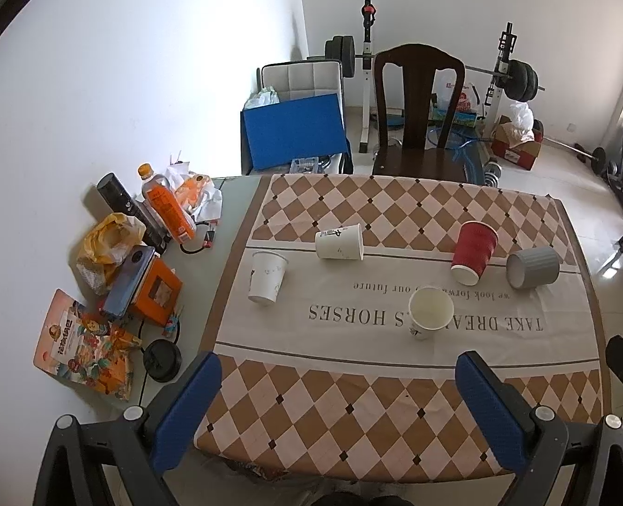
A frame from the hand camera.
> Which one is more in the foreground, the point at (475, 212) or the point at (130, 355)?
The point at (130, 355) is closest.
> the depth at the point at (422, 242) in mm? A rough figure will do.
Around 583 mm.
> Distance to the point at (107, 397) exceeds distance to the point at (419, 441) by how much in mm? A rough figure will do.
The point at (107, 397) is farther by 92 mm.
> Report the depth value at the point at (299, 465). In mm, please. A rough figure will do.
Around 366 mm.
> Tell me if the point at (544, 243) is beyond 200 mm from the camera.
Yes
